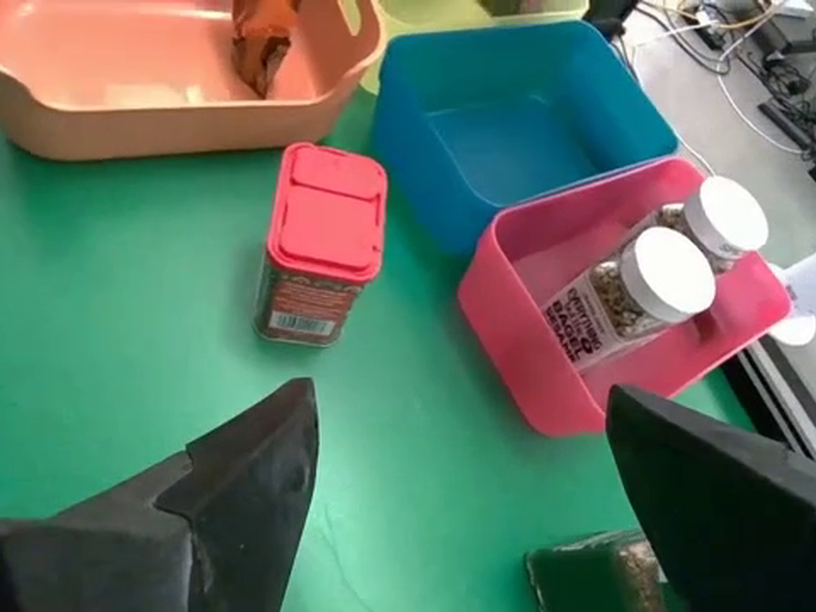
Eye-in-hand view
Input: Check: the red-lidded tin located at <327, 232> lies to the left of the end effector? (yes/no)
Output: yes
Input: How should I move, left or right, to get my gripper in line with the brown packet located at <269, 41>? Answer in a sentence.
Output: In the photo, the brown packet located at <269, 41> is found to the left of the gripper.
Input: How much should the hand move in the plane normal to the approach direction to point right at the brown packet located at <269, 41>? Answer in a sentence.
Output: The alignment correction needed for the brown packet located at <269, 41> in the gripper's frame is 98 millimetres left and 89 millimetres up.
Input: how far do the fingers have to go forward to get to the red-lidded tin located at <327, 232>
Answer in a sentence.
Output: The red-lidded tin located at <327, 232> lies ahead of the gripper tips, along the gripper axis, by 132 millimetres.
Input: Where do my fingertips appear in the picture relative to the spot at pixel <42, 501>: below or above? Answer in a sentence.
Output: The fingertips appear above the spot at pixel <42, 501> in the picture.
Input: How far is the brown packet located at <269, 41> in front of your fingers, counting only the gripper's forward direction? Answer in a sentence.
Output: Along where the gripper points, the separation between its tips and the brown packet located at <269, 41> is 257 millimetres.
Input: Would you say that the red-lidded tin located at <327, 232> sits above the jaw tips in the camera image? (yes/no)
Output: Yes.
